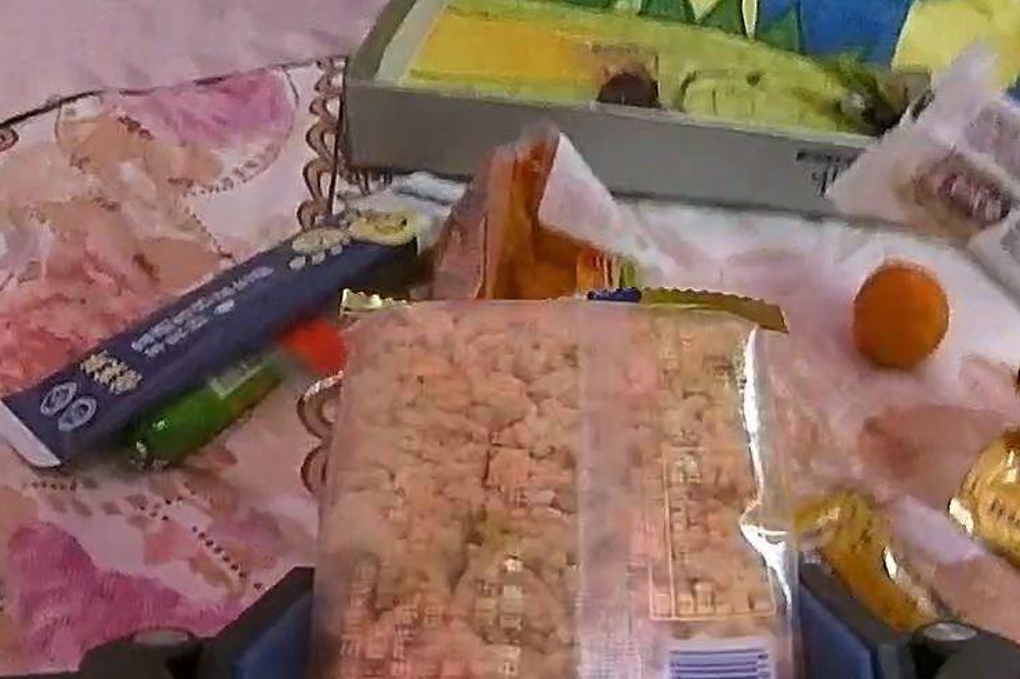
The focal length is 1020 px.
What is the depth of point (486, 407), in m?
0.162
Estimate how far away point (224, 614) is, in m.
0.228
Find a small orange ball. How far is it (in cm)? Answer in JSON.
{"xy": [904, 300], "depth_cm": 32.0}
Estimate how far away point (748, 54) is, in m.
0.521
